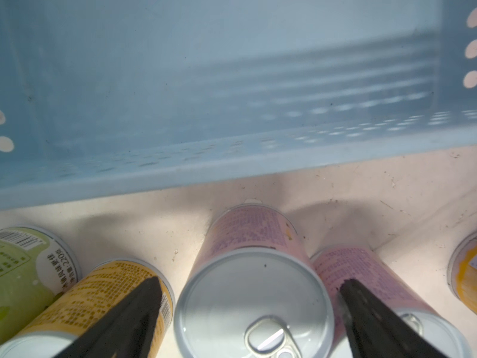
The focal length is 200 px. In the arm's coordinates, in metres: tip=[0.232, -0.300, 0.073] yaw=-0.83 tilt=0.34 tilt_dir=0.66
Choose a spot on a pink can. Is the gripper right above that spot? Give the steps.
Pink can: pixel (253, 298)
Where the gripper would land: (253, 290)
Gap right in the image ≈ 0.001 m
Gap up in the image ≈ -0.002 m
Image right, in the arm's axes = (cos(yaw), sin(yaw)) = (cos(-0.83), sin(-0.83)) = (0.675, -0.738)
Image up, in the arm's axes = (-sin(yaw), cos(yaw)) = (0.738, 0.675)
Move = gap right × image right + gap up × image up = 0.001 × (0.675, -0.738) + (-0.002) × (0.738, 0.675) = (-0.001, -0.002) m
Target = tip + move = (0.232, -0.300) + (-0.001, -0.002) = (0.231, -0.302) m
Distance to move = √((-0.001)² + (-0.002)²) = 0.002 m
Lined up (within 0.02 m)? 0.002 < 0.02, so yes
